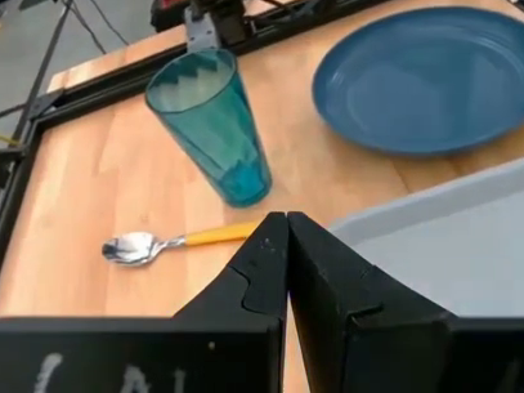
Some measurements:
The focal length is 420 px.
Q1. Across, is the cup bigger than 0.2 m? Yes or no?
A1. no

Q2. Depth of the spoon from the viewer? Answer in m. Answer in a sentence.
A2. I'd say 0.454 m.

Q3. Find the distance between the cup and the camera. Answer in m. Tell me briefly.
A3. Close to 0.387 m.

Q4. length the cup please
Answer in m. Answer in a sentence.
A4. I'd say 0.160 m.

